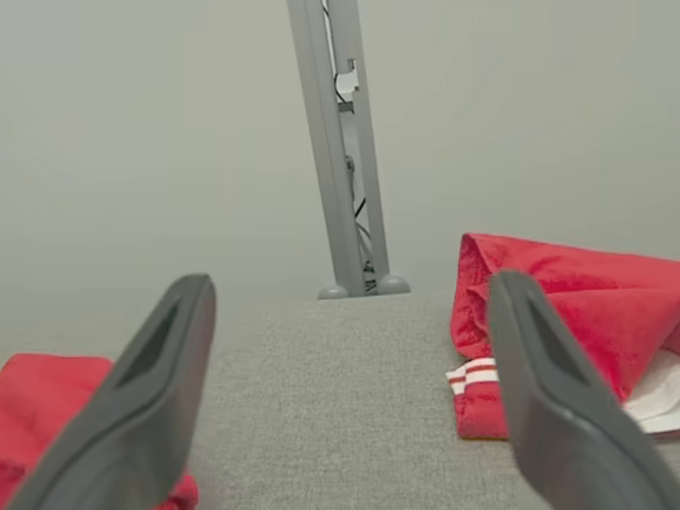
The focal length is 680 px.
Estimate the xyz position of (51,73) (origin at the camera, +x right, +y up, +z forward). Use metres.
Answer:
(-0.321, 0.202, 0.743)

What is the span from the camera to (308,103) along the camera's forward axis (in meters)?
0.739

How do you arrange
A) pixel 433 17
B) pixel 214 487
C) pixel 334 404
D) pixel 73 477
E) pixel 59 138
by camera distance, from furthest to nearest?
pixel 59 138
pixel 433 17
pixel 334 404
pixel 214 487
pixel 73 477

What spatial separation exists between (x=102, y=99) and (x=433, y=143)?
37.2 cm

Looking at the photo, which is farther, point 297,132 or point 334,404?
point 297,132

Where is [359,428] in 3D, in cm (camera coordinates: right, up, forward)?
(0.9, -8.6, 34.2)

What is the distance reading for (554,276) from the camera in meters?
0.395

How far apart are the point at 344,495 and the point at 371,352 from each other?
12.5 cm

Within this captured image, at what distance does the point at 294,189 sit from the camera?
0.776 m

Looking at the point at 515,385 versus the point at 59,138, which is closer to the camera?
the point at 515,385

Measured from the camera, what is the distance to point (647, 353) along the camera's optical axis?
31.3cm

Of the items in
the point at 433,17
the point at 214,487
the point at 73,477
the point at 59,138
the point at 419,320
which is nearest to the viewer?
the point at 73,477

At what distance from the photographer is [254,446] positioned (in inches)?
13.37

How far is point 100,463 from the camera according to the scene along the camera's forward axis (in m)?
0.072

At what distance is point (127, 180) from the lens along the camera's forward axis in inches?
30.94

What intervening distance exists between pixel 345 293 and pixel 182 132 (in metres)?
0.267

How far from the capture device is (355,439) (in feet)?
1.095

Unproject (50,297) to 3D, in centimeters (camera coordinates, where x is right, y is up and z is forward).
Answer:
(-36.7, -5.3, 85.6)

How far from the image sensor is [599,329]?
0.332 m

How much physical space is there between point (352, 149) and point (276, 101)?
101 millimetres

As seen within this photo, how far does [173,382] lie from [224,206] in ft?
2.364

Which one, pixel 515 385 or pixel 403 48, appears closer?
pixel 515 385

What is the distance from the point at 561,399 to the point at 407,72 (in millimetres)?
681
